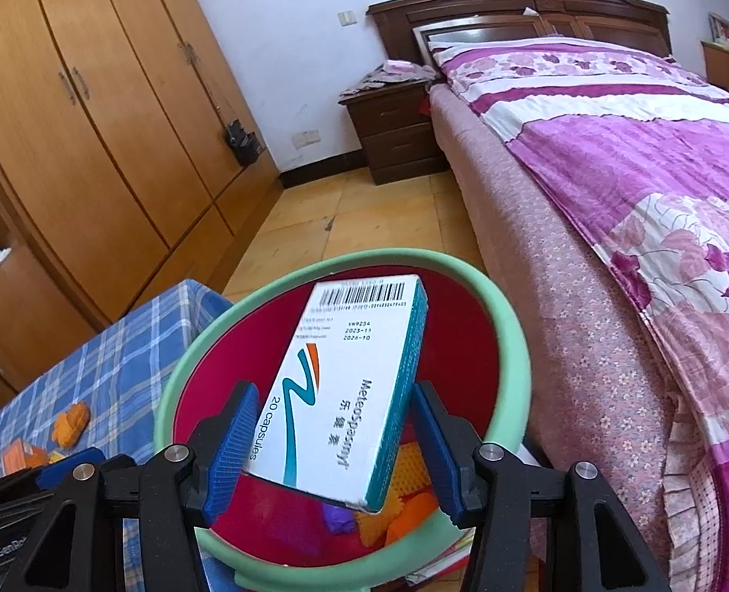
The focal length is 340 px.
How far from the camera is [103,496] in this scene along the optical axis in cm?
5.1

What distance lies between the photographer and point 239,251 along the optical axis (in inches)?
62.00

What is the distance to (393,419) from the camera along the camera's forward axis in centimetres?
10.0

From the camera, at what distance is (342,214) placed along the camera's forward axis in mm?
1646

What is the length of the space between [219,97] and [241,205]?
0.649 meters

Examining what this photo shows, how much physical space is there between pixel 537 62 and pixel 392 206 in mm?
1029

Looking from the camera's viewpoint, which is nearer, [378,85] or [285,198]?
[378,85]

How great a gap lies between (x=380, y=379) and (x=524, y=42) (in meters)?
1.903

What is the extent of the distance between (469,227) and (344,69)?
121.2cm

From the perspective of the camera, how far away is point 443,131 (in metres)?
1.154

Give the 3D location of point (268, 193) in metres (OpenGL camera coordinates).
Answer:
(-0.583, 0.635, -1.944)

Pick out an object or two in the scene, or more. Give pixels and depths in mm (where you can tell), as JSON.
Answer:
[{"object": "medicine box", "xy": [344, 391], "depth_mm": 108}, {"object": "bed", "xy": [642, 190]}]

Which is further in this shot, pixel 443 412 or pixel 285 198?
pixel 285 198

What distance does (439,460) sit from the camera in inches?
3.09

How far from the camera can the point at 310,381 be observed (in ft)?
0.376

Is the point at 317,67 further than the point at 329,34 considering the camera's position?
Yes

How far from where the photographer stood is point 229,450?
0.079m

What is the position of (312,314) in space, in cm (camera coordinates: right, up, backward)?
(-2.1, -0.7, -13.4)
